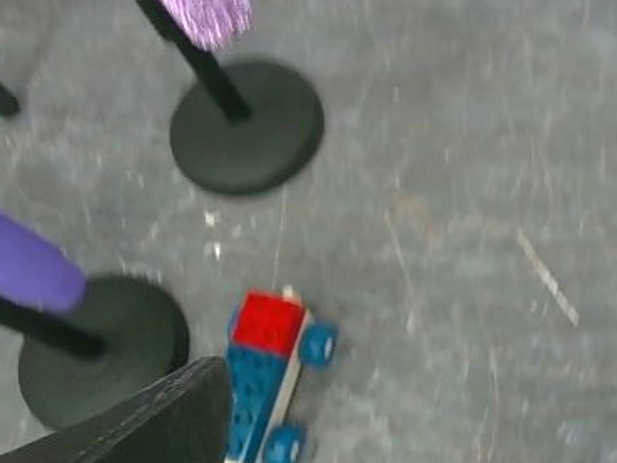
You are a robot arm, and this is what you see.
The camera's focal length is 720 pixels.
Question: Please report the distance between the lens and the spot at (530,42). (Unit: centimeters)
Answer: I'd say 50.5 cm.

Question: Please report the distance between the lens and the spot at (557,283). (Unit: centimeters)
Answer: I'd say 42.8 cm.

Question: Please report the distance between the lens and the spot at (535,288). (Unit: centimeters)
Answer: I'd say 43.1 cm.

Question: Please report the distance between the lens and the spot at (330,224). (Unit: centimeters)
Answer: I'd say 49.0 cm.

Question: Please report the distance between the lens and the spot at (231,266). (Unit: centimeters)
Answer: I'd say 49.7 cm.

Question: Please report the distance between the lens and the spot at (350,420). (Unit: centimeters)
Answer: I'd say 43.1 cm.

